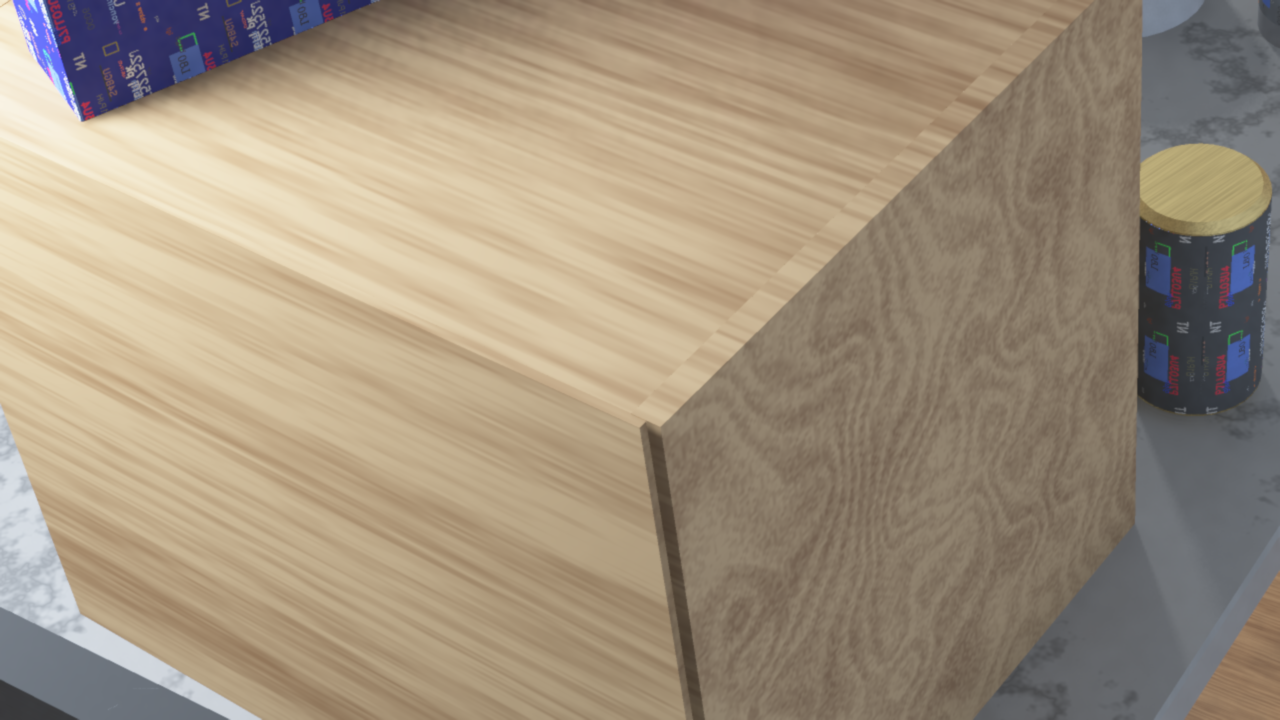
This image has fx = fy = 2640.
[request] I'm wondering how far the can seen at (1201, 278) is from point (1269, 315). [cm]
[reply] 12.6 cm
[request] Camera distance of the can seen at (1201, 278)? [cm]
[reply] 121.7 cm
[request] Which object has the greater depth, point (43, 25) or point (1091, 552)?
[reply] Point (1091, 552)
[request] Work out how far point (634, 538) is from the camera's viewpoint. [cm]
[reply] 90.1 cm
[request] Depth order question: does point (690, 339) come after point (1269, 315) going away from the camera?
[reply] No
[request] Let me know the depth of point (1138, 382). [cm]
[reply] 128.3 cm
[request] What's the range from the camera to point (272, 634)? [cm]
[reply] 114.1 cm
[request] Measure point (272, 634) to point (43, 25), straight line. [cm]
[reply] 29.0 cm
